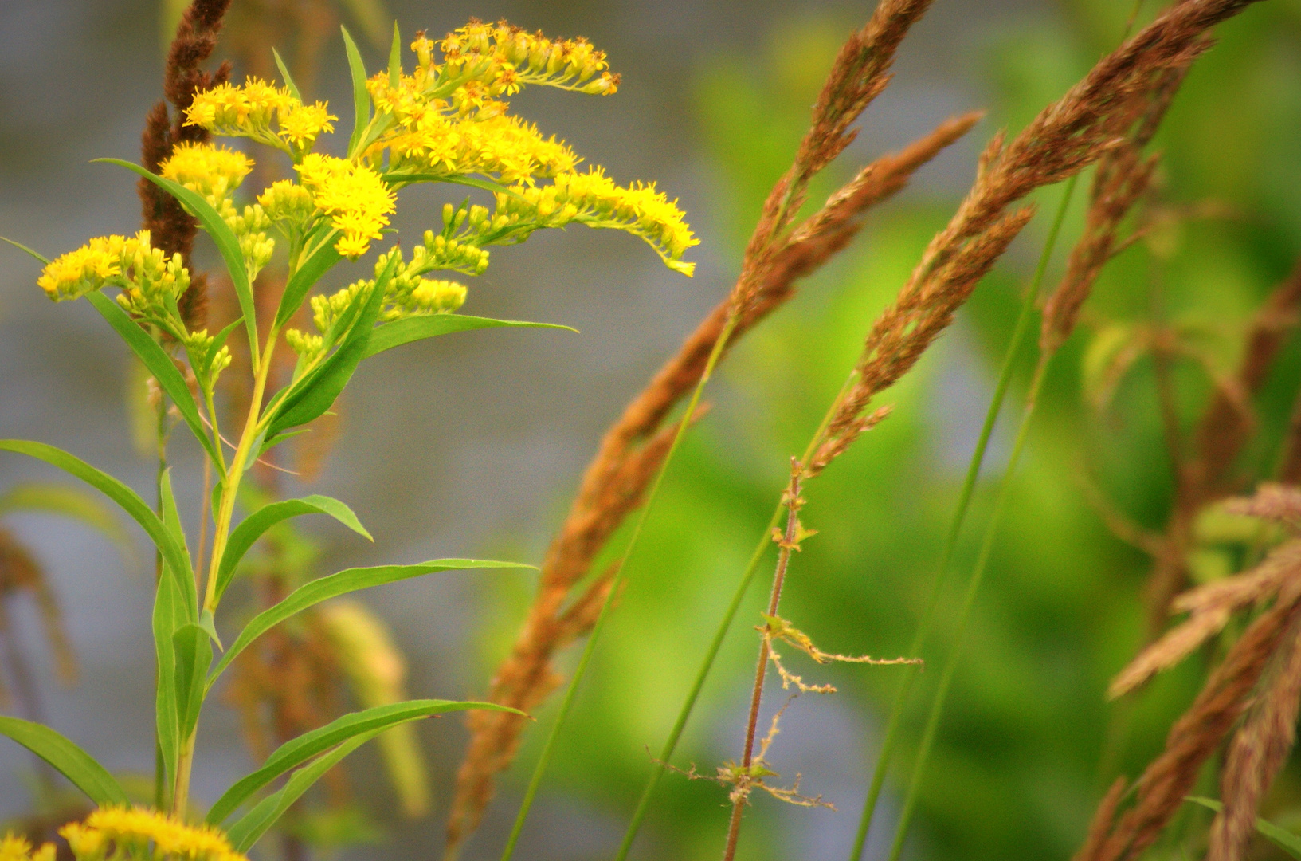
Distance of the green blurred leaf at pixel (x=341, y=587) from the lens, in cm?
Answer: 25.1 centimeters
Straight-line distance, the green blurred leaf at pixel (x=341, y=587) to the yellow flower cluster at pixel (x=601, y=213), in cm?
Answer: 10.7 centimeters
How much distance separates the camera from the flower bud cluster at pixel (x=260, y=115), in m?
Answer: 0.250 meters
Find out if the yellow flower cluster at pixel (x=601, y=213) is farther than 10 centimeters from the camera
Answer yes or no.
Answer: Yes
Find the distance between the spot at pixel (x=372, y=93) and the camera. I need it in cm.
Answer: 24.8 centimeters
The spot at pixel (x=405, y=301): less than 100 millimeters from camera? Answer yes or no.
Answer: No
